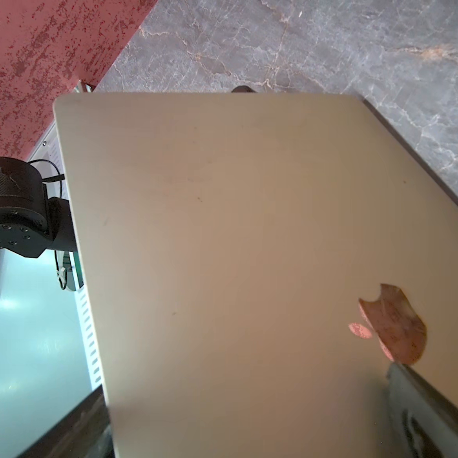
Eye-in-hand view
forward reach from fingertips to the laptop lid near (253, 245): 3.6 centimetres
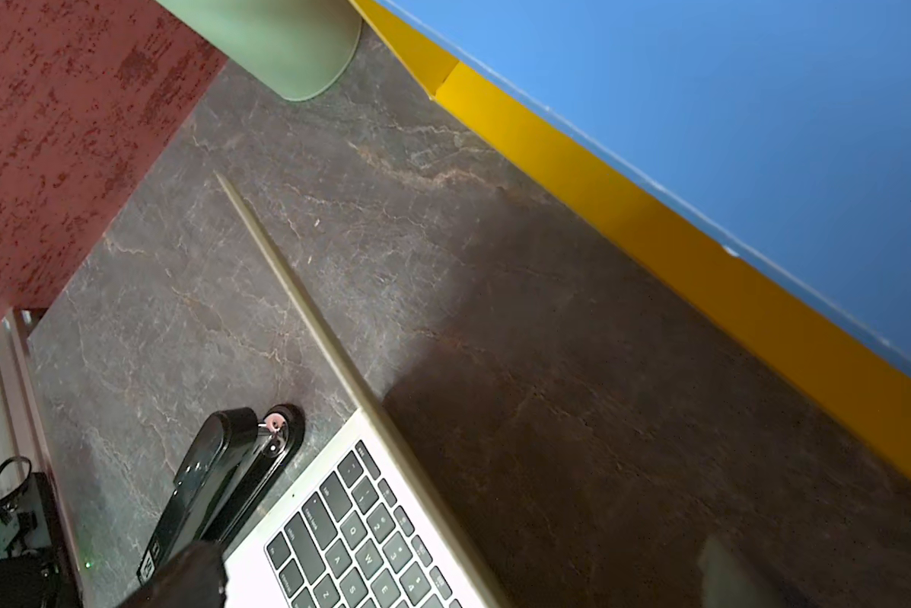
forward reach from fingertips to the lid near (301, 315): 28.2 centimetres
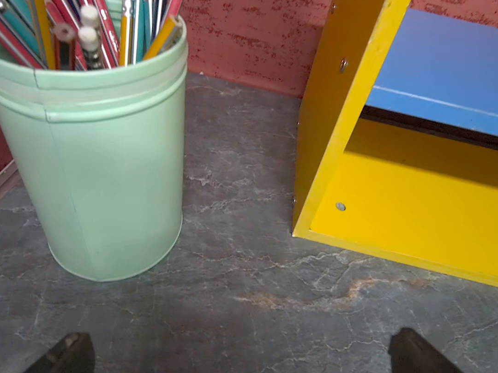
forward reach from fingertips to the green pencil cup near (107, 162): 8.2 centimetres
